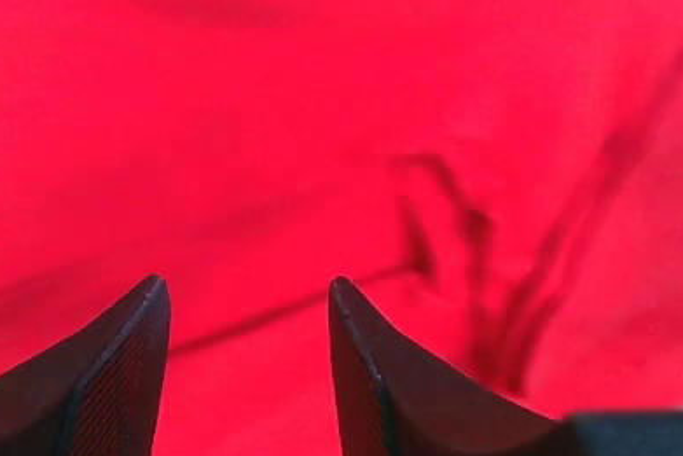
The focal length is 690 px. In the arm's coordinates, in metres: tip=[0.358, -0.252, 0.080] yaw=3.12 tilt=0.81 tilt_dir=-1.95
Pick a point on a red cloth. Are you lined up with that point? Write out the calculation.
Red cloth: at (386, 37)
Where the gripper would land, going straight down: (186, 244)
Offset right in the picture ≈ 0.063 m
Offset up in the picture ≈ 0.061 m
Picture right, in the arm's axes = (cos(yaw), sin(yaw)) = (cos(3.12), sin(3.12)) = (-1.000, 0.022)
Picture up, in the arm's axes = (-sin(yaw), cos(yaw)) = (-0.022, -1.000)
Move = offset right × picture right + offset up × picture up = 0.063 × (-1.000, 0.022) + 0.061 × (-0.022, -1.000) = (-0.064, -0.060) m
Target = tip + move = (0.358, -0.252) + (-0.064, -0.060) = (0.294, -0.312) m
Length of the move = √((-0.064)² + (-0.060)²) = 0.088 m
Lined up (within 0.02 m)? 0.088 ≥ 0.02, so no
